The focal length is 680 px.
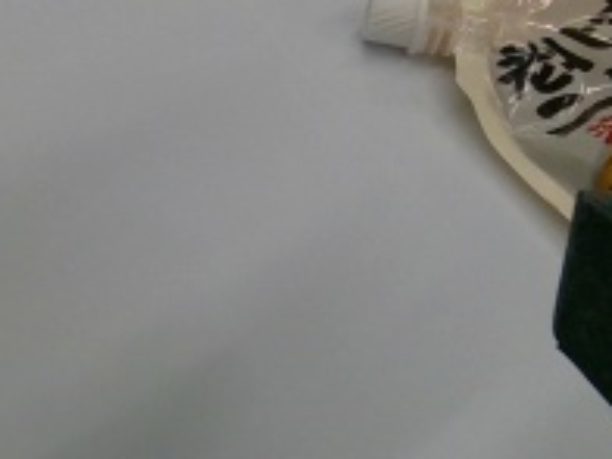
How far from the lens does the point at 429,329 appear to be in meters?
0.168

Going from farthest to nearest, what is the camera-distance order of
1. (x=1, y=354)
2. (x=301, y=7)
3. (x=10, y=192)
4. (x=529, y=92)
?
1. (x=301, y=7)
2. (x=529, y=92)
3. (x=10, y=192)
4. (x=1, y=354)

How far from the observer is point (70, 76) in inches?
7.81

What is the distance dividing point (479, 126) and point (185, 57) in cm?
9.1

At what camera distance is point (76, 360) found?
150 mm

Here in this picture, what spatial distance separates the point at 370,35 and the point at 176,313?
11.2cm

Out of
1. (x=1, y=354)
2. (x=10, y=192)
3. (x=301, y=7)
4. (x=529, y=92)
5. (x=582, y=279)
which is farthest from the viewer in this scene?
(x=301, y=7)

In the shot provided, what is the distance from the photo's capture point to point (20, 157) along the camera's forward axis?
17.9 cm

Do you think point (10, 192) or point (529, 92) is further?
point (529, 92)

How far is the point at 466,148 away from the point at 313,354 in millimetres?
80

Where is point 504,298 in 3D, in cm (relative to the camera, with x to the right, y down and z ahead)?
(4.7, 1.6, 17.6)

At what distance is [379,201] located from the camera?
0.187m

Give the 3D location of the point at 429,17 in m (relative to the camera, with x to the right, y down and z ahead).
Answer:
(0.036, -0.064, 0.210)

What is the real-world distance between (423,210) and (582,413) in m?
0.059

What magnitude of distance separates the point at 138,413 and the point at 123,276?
0.113 feet

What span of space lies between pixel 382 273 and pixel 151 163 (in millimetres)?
68

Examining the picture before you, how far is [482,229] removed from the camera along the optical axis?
0.186 metres

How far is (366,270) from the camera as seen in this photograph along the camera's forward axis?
0.573ft

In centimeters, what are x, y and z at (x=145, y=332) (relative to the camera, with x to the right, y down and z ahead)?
(-3.8, 2.4, 15.7)

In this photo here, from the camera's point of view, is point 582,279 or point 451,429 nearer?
point 582,279

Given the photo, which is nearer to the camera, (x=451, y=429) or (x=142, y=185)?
(x=451, y=429)

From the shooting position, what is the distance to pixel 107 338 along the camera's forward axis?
0.155 meters

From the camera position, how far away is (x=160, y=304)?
0.161 metres
